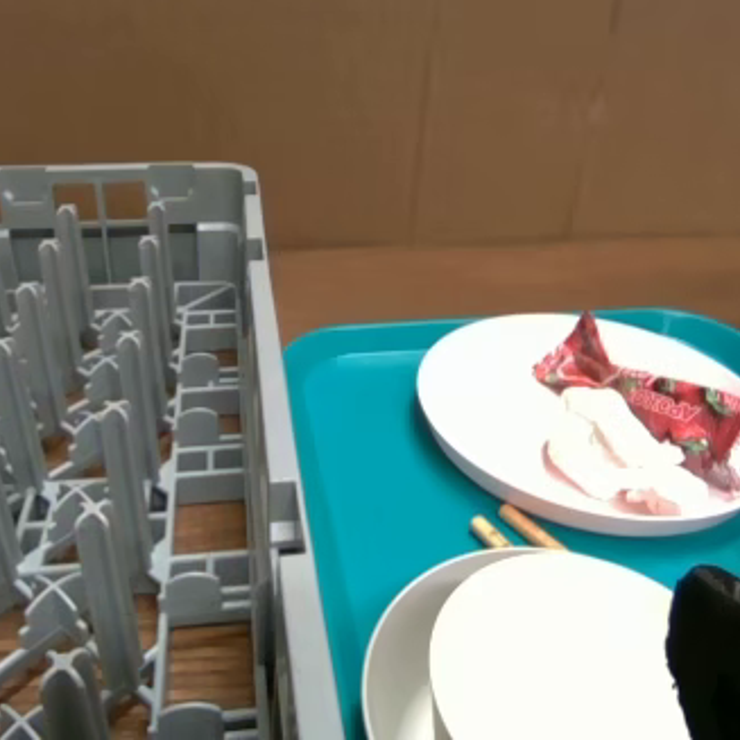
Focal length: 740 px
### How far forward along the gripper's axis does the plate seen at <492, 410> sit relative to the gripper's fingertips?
27.0 centimeters

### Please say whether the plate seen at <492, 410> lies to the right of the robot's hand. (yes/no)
yes

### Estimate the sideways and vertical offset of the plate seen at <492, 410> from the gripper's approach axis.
9.3 centimeters right; 14.1 centimeters down

